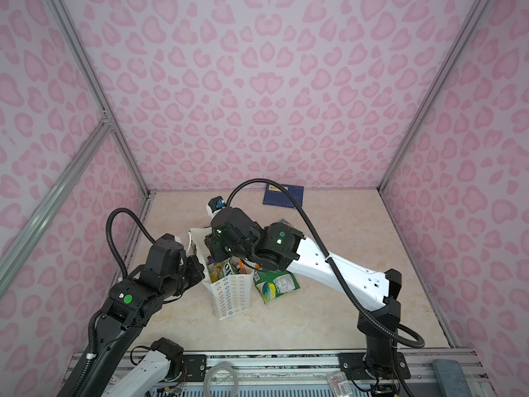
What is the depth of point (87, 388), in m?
0.384
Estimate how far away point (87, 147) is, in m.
0.813
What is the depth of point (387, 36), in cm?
78.5
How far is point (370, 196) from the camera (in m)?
1.218
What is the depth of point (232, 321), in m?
0.839
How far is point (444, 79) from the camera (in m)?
0.842
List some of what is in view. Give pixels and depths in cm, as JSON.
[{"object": "clear coiled tube", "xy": [227, 366], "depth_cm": 70.8}, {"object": "aluminium base rail", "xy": [298, 373], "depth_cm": 74.3}, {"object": "small clear plastic packet", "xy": [339, 384], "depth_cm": 69.9}, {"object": "grey foam block", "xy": [451, 380], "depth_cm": 70.0}, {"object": "aluminium frame strut", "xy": [103, 124], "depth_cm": 90.2}]
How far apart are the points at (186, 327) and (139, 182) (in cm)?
70.9
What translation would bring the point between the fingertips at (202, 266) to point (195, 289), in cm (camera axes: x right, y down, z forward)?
-0.5, 4.4, -6.8
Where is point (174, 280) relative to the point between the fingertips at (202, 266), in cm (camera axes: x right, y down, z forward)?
-3.0, -0.7, -16.5
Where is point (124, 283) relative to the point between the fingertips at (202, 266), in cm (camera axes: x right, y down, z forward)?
-9.8, -2.4, -24.3
